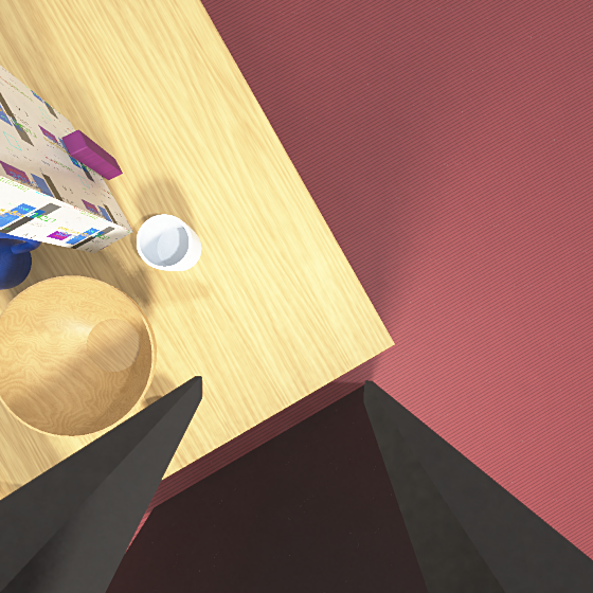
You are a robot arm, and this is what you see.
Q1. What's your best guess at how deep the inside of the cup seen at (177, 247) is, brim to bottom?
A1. 3.6 cm

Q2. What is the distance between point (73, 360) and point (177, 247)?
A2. 15.9 cm

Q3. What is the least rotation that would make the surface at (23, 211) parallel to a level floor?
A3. 90°

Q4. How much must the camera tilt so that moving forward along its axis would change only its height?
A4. 2°

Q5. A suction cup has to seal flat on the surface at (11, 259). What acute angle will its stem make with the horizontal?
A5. 6°

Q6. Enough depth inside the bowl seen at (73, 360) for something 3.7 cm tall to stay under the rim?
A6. yes

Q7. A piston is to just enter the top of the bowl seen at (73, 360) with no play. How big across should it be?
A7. 13.7 cm

